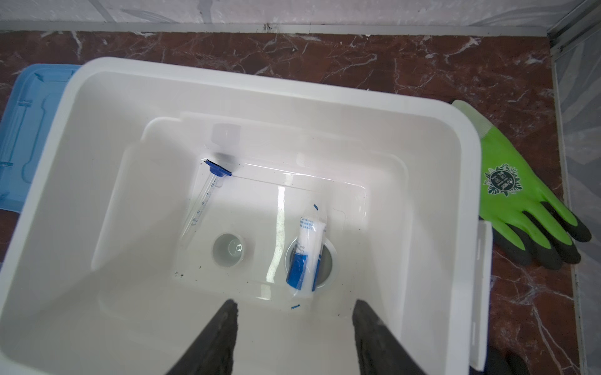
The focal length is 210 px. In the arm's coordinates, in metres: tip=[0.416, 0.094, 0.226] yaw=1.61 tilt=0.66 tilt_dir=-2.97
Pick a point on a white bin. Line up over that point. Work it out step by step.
White bin: at (109, 300)
Where the gripper would land: (304, 262)
Offset right in the image ≈ -0.205 m
Offset up in the image ≈ -0.034 m
Image right, in the arm's axes = (cos(yaw), sin(yaw)) = (cos(1.61), sin(1.61)) = (-0.039, 0.999)
Image up, in the arm's axes = (-sin(yaw), cos(yaw)) = (-0.999, -0.039)
Move = offset right × image right + offset up × image up = -0.205 × (-0.039, 0.999) + (-0.034) × (-0.999, -0.039) = (0.042, -0.203) m
Target = tip + move = (0.416, 0.094) + (0.042, -0.203) = (0.458, -0.109) m
Length of the move = √(0.042² + (-0.203)²) = 0.207 m
Lined up before moving (within 0.02 m)? 0.207 ≥ 0.02, so no
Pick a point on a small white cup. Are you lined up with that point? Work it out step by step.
Small white cup: at (228, 245)
Where the gripper would land: (304, 262)
Offset right in the image ≈ -0.102 m
Offset up in the image ≈ 0.016 m
Image right, in the arm's axes = (cos(yaw), sin(yaw)) = (cos(1.61), sin(1.61)) = (-0.039, 0.999)
Image up, in the arm's axes = (-sin(yaw), cos(yaw)) = (-0.999, -0.039)
Move = offset right × image right + offset up × image up = -0.102 × (-0.039, 0.999) + 0.016 × (-0.999, -0.039) = (-0.012, -0.103) m
Target = tip + move = (0.416, 0.094) + (-0.012, -0.103) = (0.404, -0.009) m
Length of the move = √((-0.012)² + (-0.103)²) = 0.104 m
Lined up (within 0.02 m)? 0.104 ≥ 0.02, so no
